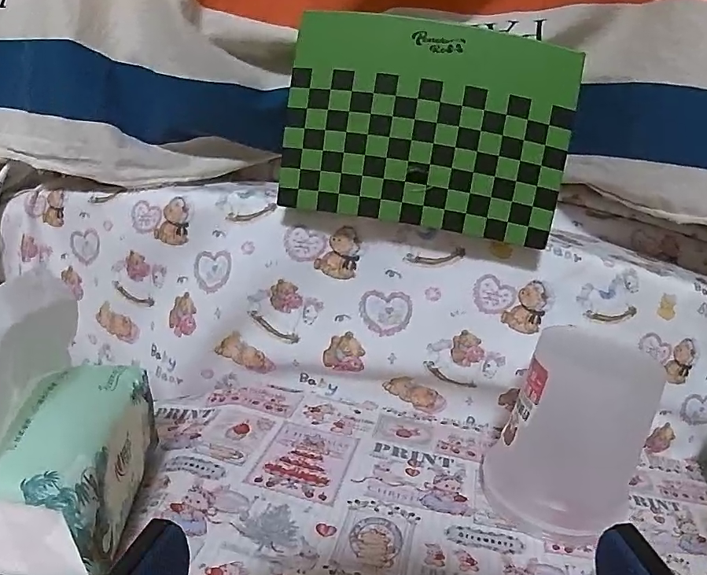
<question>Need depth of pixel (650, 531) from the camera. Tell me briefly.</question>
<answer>Its depth is about 23.3 cm.</answer>
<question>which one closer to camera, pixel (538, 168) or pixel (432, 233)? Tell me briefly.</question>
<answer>I'd say pixel (538, 168).</answer>
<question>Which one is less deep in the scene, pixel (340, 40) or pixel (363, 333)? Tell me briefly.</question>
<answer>Pixel (340, 40) is closer.</answer>
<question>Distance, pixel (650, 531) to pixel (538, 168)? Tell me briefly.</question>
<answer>About 23.8 cm, straight-line.</answer>
